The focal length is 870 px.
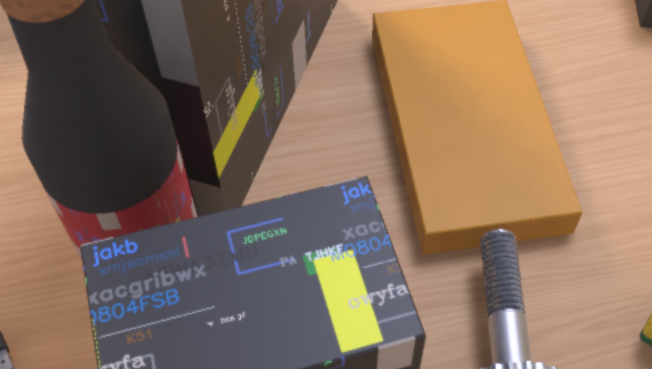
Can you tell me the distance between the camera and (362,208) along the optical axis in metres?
0.302

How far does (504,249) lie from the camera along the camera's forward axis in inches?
17.91

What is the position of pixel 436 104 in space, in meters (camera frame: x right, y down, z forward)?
(0.067, -0.048, 0.518)

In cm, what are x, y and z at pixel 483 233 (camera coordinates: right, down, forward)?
(8.7, 2.7, 47.9)

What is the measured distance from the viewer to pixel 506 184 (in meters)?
0.486

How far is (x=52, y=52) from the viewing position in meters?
0.312

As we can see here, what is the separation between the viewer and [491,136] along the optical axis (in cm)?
50.4

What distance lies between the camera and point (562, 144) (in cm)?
53.1

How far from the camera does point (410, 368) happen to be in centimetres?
29.7

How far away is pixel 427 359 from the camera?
17.95 inches
